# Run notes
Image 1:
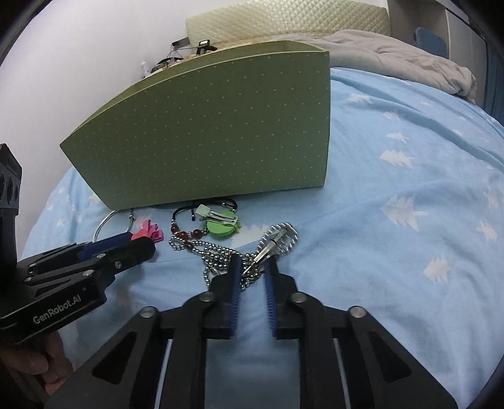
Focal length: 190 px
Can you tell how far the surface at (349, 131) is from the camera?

approximately 19.6 cm

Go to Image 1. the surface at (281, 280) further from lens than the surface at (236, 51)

no

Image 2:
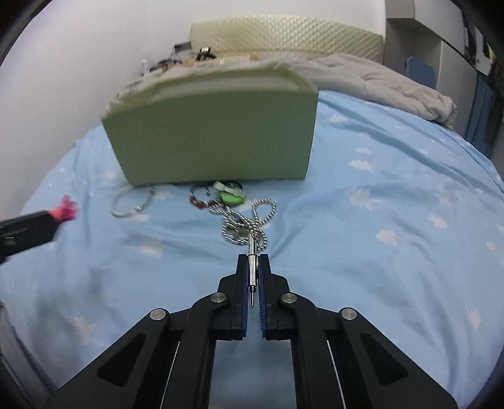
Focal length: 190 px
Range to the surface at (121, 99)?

approximately 55.5 cm

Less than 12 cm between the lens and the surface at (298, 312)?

yes

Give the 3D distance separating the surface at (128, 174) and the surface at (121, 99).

approximately 63.4 cm

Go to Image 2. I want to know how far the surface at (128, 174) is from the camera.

approximately 21.5 cm

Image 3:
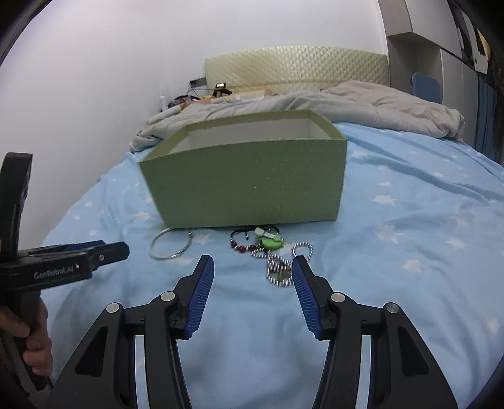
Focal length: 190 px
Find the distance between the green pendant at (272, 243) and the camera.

approximately 21.4 cm

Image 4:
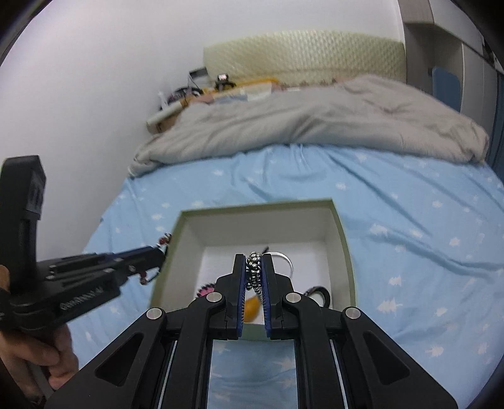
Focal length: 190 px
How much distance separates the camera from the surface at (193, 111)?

approximately 95.9 cm

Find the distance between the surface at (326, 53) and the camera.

approximately 102.8 cm

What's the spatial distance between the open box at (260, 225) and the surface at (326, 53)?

approximately 152.8 cm

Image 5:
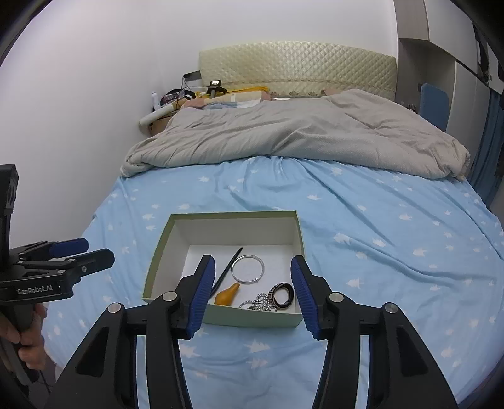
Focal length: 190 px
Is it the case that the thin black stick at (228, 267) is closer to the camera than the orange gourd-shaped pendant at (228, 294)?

no

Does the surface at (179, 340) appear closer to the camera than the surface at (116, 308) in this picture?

no

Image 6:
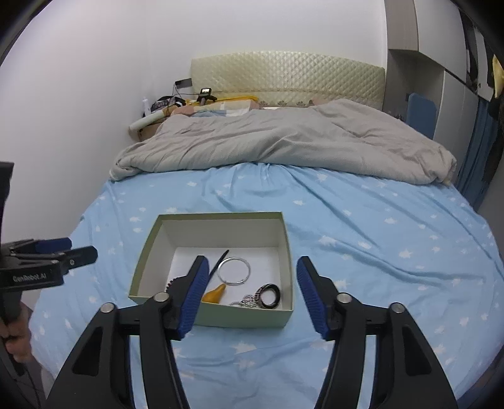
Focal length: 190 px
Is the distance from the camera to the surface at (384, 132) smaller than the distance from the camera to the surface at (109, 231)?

no

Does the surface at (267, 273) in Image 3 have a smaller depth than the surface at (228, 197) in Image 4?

yes

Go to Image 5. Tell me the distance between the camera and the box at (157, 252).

approximately 29.9 cm

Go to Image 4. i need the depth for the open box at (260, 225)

approximately 31.0 cm

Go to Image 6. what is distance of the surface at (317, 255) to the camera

approximately 38.4 cm

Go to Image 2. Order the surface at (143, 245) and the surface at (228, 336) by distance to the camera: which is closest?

the surface at (228, 336)

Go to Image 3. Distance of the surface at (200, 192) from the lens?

approximately 22.1 cm

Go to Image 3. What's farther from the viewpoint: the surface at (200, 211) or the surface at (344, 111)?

the surface at (344, 111)

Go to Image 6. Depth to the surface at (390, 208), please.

approximately 47.4 cm

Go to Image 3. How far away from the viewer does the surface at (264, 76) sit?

approximately 139.2 cm

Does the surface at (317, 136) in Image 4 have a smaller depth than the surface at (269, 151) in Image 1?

no

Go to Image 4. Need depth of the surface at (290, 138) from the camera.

approximately 57.3 cm

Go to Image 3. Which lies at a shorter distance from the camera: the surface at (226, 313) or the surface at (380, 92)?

the surface at (226, 313)

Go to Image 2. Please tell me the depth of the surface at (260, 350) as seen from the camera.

approximately 10.1 cm

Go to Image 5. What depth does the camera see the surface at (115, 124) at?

approximately 101.8 cm

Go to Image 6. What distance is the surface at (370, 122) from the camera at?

approximately 79.0 cm

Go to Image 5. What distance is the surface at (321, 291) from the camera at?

approximately 8.1 cm

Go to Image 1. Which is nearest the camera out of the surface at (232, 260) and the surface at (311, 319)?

the surface at (311, 319)

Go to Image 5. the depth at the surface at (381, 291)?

approximately 29.0 cm

